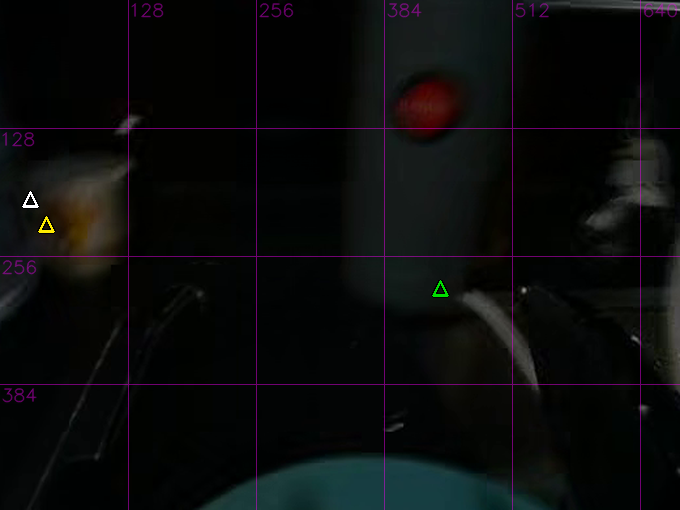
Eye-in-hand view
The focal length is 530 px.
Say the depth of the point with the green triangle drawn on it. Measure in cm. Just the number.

42.9

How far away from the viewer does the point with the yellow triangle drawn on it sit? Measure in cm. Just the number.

40.8

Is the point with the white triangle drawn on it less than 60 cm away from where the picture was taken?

Yep.

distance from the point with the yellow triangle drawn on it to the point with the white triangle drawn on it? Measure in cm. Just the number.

2.6

